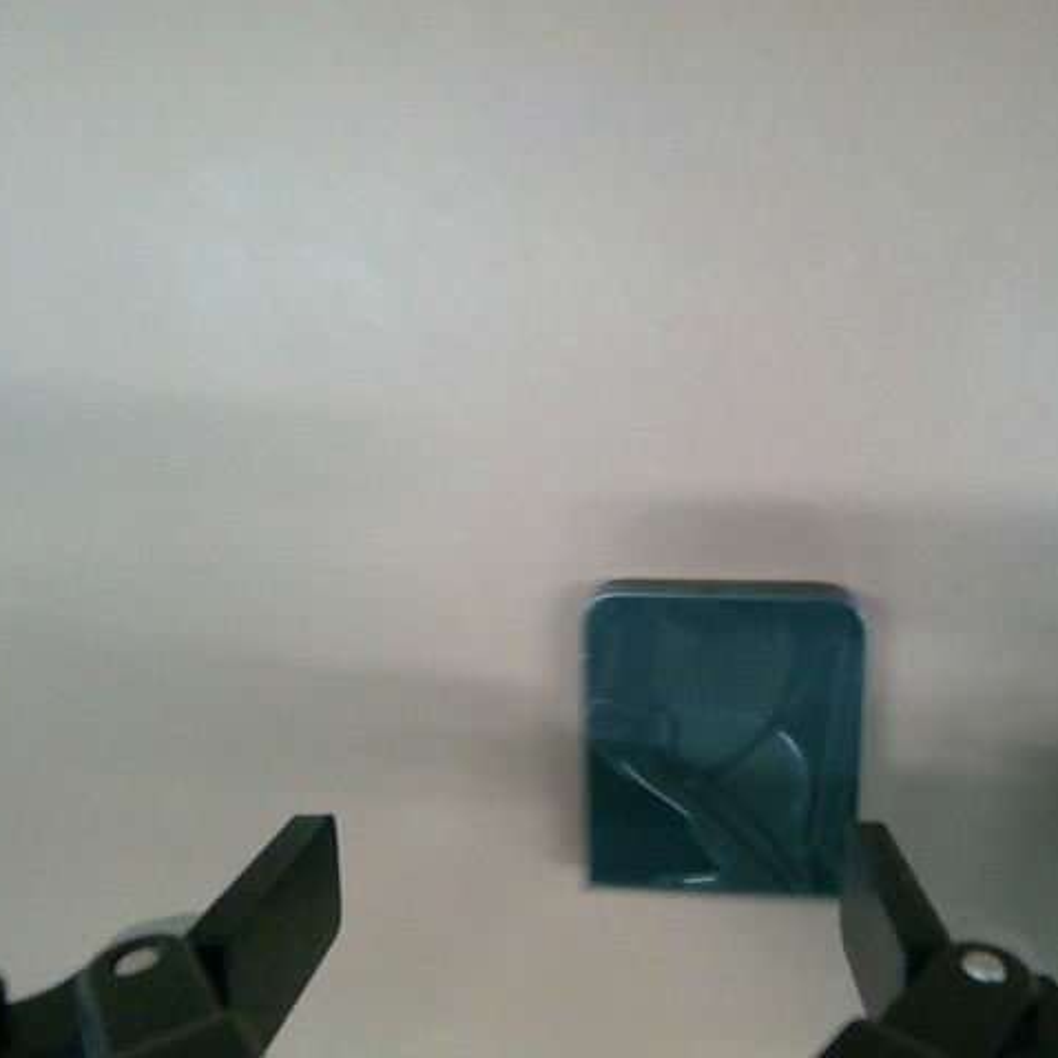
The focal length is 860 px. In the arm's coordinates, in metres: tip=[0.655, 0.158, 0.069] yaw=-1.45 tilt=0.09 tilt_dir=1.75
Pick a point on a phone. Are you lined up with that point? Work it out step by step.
Phone: at (718, 740)
Spot straight below the gripper: (631, 729)
Gap right in the image: about 0.023 m
Gap up in the image: about -0.003 m
Image right, in the arm's axes = (cos(yaw), sin(yaw)) = (cos(-1.45), sin(-1.45)) = (0.121, -0.993)
Image up, in the arm's axes = (-sin(yaw), cos(yaw)) = (0.993, 0.121)
Move = gap right * image right + gap up * image up = 0.023 * (0.121, -0.993) + (-0.003) * (0.993, 0.121) = (0.000, -0.023) m
Target = tip + move = (0.655, 0.158) + (0.000, -0.023) = (0.655, 0.135) m
Distance to move = sqrt(0.000^2 + (-0.023)^2) = 0.023 m
Lined up (within 0.02 m)? 0.023 >= 0.02, so no
